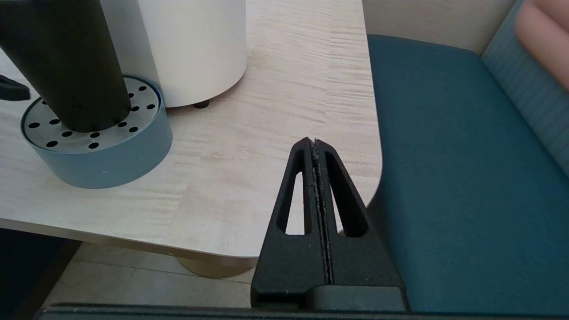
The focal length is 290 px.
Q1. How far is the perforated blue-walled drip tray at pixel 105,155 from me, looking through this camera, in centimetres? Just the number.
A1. 24.5

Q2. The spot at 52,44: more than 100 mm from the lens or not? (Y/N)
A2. Y.

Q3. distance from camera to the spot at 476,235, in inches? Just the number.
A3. 22.5

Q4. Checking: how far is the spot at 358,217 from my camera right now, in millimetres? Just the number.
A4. 91

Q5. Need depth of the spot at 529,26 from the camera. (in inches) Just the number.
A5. 35.0

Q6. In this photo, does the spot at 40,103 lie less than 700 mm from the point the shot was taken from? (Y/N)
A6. Y.

